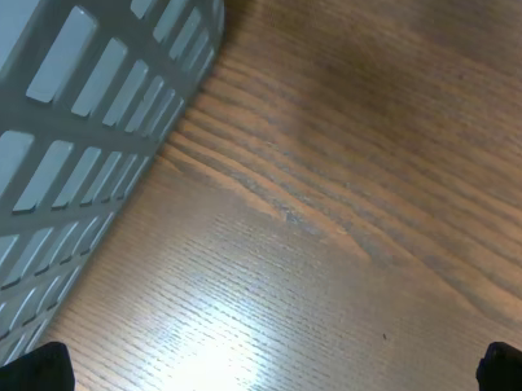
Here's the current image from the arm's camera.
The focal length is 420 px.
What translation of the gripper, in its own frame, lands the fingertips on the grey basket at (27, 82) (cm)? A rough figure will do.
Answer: left 6 cm, then up 6 cm, then forward 4 cm
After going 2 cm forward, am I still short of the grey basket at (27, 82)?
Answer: yes
